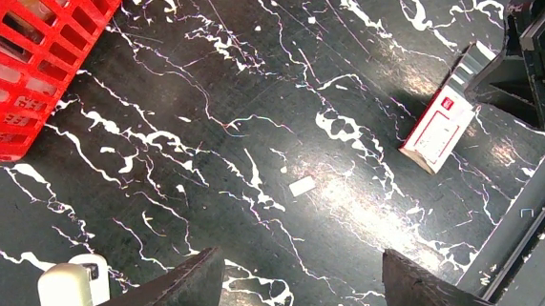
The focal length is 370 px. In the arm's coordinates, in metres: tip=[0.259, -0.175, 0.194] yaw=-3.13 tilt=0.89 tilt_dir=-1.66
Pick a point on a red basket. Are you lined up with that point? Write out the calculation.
Red basket: at (52, 17)
Spot straight below the gripper: (278, 235)
Gap right in the picture ≈ -0.152 m
Gap up in the picture ≈ 0.144 m
Picture right, in the arm's axes = (cos(yaw), sin(yaw)) = (cos(-3.13), sin(-3.13)) = (-1.000, -0.012)
Picture up, in the arm's axes = (-sin(yaw), cos(yaw)) = (0.012, -1.000)
Move = gap right × picture right + gap up × picture up = -0.152 × (-1.000, -0.012) + 0.144 × (0.012, -1.000) = (0.154, -0.142) m
Goal = tip + move = (0.259, -0.175) + (0.154, -0.142) = (0.413, -0.317) m
Length of the move = √(0.154² + (-0.142)²) = 0.209 m
Lined up (within 0.02 m)? 0.209 ≥ 0.02, so no
